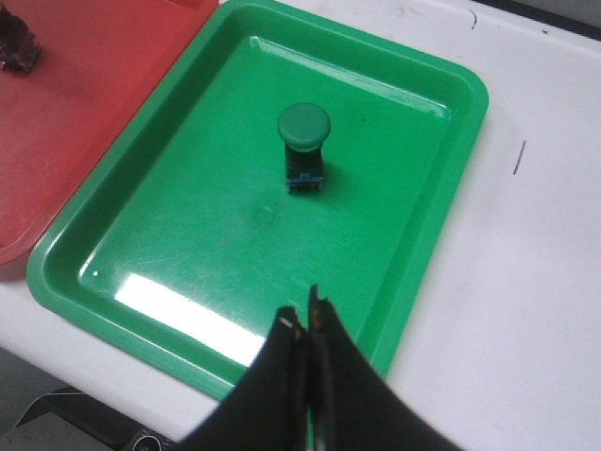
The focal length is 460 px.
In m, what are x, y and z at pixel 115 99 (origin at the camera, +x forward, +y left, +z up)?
(0.422, 0.168, 0.114)

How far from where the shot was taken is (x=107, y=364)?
1.077 ft

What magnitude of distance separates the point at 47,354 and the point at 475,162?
366mm

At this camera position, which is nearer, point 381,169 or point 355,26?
point 381,169

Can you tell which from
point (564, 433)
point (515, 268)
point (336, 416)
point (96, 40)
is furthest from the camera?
point (96, 40)

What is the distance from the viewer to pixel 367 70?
1.411 ft

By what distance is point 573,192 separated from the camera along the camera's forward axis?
392 millimetres

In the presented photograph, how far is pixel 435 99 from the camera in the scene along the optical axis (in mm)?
422

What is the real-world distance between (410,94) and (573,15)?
0.633ft

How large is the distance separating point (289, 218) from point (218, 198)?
0.061m

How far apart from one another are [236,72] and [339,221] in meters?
0.178

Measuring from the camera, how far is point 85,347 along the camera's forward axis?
332 millimetres

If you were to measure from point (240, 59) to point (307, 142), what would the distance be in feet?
0.561

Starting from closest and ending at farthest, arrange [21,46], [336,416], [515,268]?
[336,416]
[515,268]
[21,46]

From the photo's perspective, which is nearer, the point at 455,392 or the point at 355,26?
the point at 455,392

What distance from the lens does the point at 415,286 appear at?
1.074 feet

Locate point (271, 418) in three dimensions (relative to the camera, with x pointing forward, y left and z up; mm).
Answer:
(69, 4, -28)

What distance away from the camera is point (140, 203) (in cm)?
37.9

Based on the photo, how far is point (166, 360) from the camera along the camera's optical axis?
30.9 centimetres

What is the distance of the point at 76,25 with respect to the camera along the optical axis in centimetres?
45.7

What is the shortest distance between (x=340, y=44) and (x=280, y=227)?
18.2 centimetres

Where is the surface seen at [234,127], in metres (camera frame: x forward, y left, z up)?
(0.411, 0.058, 0.087)
